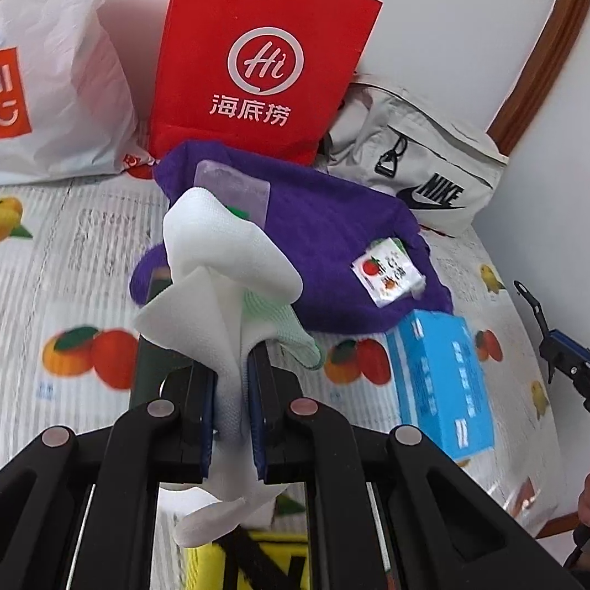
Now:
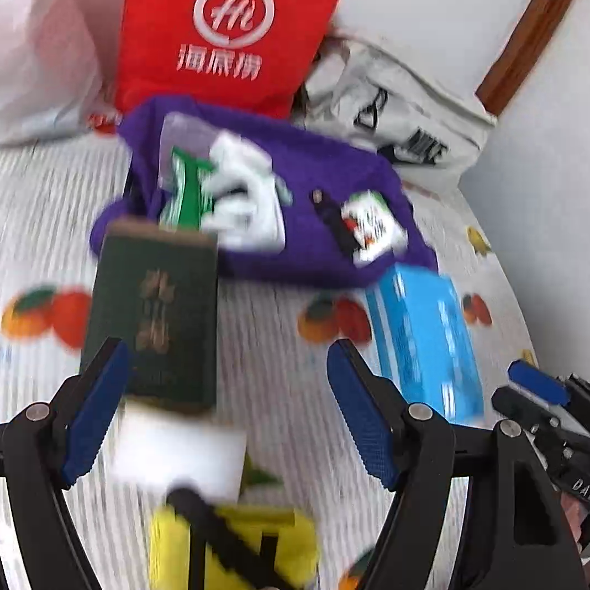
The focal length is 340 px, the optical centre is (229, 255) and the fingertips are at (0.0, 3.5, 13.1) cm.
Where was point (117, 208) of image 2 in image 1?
[158, 252]
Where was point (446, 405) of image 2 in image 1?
[460, 435]
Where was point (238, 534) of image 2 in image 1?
[269, 556]
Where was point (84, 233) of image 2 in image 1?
[123, 274]
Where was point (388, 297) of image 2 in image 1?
[406, 338]
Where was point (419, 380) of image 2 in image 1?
[435, 414]
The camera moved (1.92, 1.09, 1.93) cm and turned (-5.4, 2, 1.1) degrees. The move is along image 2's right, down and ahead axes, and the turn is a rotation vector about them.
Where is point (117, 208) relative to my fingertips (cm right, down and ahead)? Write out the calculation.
Same point in image 1: (158, 252)
Lens distortion: too large to triangulate
Depth ≈ 25.4 cm
Right of the camera ≈ -8.7 cm
Down from the camera ≈ -3.7 cm
Offset = (right, down, depth) - fingertips = (-8.7, -3.7, 25.4) - (0.0, 3.5, 13.1) = (-8.7, -7.2, 12.3) cm
Between the fingers? no
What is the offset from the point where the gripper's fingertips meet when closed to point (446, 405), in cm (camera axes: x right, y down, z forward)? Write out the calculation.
Same point in image 1: (460, 435)
Lens distortion: too large to triangulate
Depth ≈ 21.8 cm
Right of the camera ≈ 17.9 cm
Down from the camera ≈ 12.4 cm
Offset = (right, down, depth) - fingertips = (17.9, 12.4, 21.8) - (0.0, 3.5, 13.1) = (17.9, 8.9, 8.7) cm
Between the fingers? no
